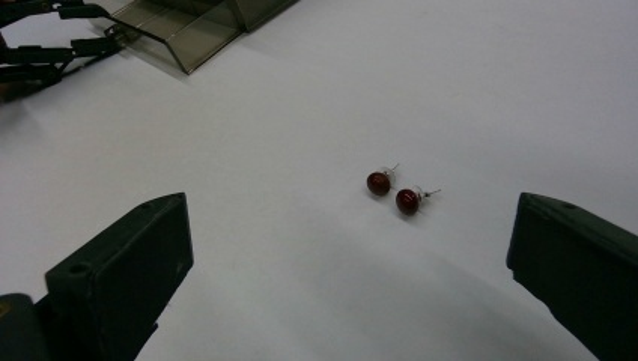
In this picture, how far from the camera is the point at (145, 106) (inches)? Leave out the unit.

9.9

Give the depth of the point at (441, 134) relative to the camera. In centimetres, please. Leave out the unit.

16.8

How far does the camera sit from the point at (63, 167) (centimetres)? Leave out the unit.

22.3

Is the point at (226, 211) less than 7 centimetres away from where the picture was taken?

no

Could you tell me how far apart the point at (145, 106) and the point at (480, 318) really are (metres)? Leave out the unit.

0.258

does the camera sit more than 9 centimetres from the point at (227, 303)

yes

